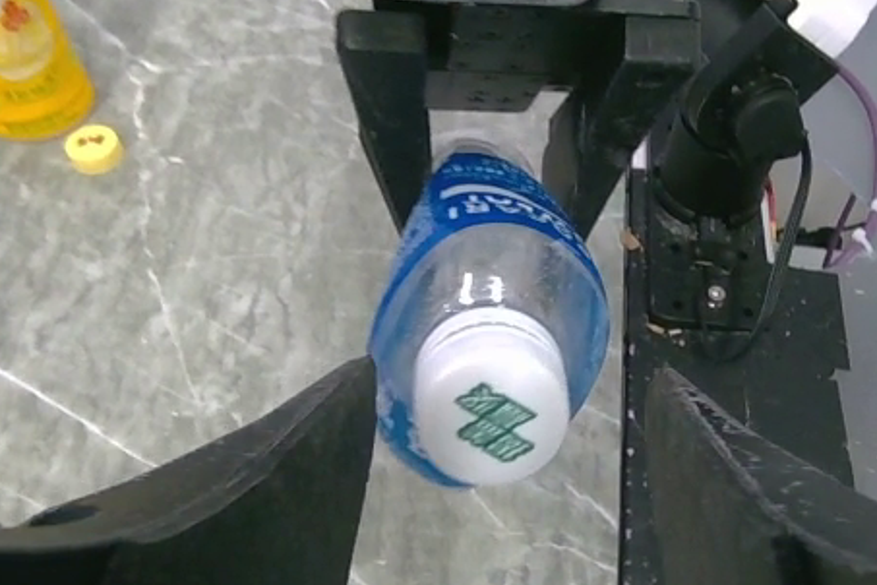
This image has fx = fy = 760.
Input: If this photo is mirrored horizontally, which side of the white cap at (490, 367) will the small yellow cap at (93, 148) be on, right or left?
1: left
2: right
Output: 2
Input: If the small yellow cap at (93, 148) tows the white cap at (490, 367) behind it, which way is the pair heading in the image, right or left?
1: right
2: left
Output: 2
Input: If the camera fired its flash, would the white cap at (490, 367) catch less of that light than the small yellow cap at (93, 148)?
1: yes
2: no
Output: 2
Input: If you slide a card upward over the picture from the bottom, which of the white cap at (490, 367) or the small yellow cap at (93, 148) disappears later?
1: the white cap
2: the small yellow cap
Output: 2
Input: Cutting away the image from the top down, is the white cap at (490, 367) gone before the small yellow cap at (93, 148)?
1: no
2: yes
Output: 1
